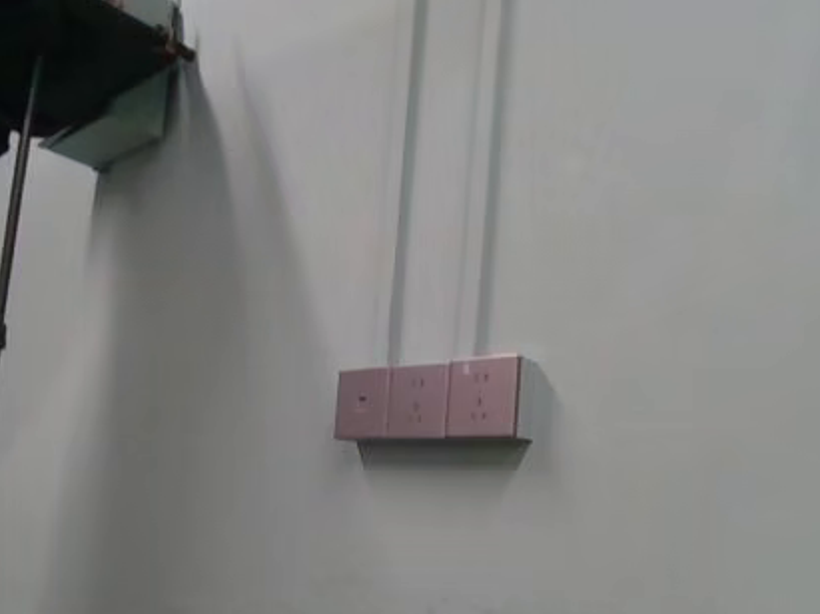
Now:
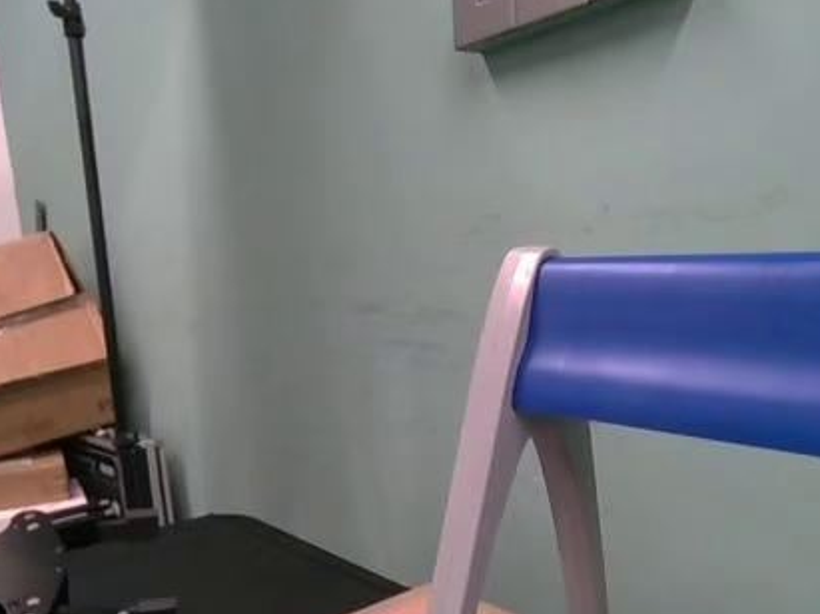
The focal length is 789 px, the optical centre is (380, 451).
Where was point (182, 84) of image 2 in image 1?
[82, 382]
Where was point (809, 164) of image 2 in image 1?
[606, 605]
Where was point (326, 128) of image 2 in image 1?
[210, 461]
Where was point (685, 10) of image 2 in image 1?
[518, 461]
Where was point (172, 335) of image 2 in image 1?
[14, 606]
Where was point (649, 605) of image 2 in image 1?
out of view
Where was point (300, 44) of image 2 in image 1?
[199, 386]
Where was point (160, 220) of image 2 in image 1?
[30, 493]
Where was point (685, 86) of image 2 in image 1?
[515, 518]
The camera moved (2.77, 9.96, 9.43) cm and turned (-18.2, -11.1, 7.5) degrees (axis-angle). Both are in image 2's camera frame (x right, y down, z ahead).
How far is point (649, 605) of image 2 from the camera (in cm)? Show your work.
In image 1: out of view, so can't triangulate
Depth ≈ 81.2 cm
